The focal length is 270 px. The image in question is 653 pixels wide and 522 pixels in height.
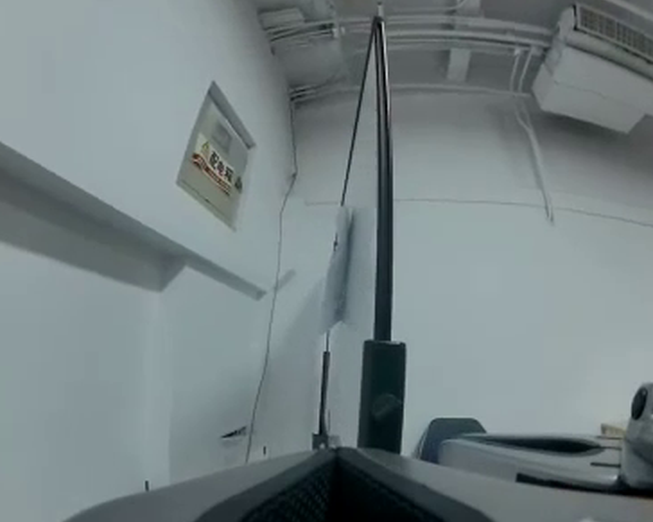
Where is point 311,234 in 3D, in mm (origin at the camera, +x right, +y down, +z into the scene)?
(-101, -180, 1821)

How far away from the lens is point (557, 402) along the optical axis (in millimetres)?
1157

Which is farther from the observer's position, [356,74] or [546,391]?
[356,74]

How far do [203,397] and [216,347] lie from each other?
0.241m

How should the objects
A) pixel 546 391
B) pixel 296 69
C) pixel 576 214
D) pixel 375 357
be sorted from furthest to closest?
pixel 296 69, pixel 576 214, pixel 546 391, pixel 375 357

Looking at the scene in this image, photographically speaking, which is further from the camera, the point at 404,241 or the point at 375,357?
the point at 404,241

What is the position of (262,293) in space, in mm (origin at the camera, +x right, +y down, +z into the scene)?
(-391, 191, 1631)

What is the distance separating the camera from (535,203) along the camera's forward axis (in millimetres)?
1597

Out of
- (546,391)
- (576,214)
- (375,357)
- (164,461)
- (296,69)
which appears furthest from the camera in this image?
(296,69)

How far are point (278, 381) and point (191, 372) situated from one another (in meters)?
0.662

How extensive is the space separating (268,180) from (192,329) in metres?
1.022

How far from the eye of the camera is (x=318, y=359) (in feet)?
5.015

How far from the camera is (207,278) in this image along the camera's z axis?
3.832 feet

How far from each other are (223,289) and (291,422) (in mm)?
886

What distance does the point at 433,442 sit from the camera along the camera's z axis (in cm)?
107.2

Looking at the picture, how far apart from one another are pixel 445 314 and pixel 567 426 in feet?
3.524

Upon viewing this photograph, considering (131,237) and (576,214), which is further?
(576,214)

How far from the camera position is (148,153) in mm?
784

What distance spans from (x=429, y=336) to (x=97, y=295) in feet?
5.126

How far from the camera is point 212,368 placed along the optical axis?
44.39 inches

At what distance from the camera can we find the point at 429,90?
2009 mm

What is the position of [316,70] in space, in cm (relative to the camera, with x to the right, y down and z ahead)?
(-8.3, -144.9, 192.8)

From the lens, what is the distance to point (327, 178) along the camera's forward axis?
1954 mm
